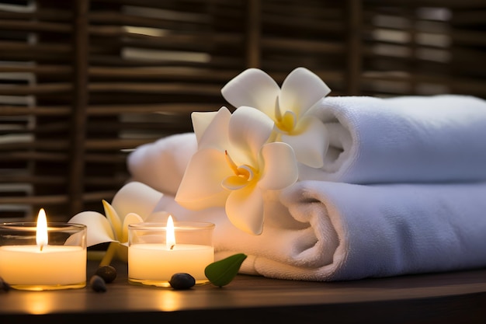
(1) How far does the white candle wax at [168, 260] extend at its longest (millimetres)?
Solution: Around 58 millimetres, longest side.
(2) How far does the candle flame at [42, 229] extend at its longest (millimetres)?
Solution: Around 28 millimetres, longest side.
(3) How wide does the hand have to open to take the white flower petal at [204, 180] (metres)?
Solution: It's about 0.035 metres across.
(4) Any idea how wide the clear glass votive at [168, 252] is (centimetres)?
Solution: 5.8 centimetres wide.
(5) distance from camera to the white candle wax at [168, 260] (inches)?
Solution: Around 29.0 inches.
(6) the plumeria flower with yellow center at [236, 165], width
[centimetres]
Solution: About 8.2 centimetres across.
